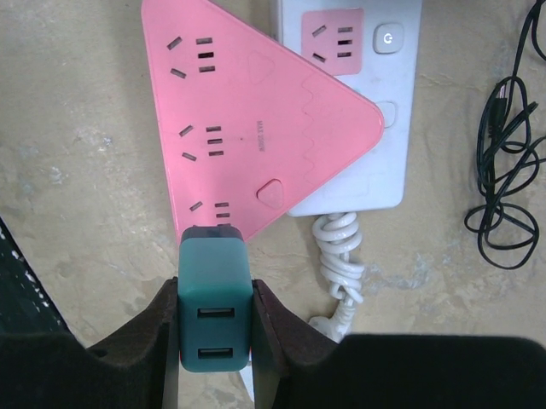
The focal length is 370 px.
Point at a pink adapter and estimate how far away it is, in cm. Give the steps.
Pixel: (267, 127)
Endpoints: (159, 125), (359, 95)
Size in the image = sqrt((359 - 159)^2 + (125 - 95)^2) = 202 px
True size ≈ 10.1 cm
Distance = focal length * true size / size in the image = 370 * 10.1 / 202 = 18.5 cm
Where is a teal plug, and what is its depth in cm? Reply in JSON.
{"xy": [214, 274], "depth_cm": 11.5}
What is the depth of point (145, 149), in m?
0.25
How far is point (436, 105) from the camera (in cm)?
24.5
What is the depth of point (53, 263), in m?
0.28
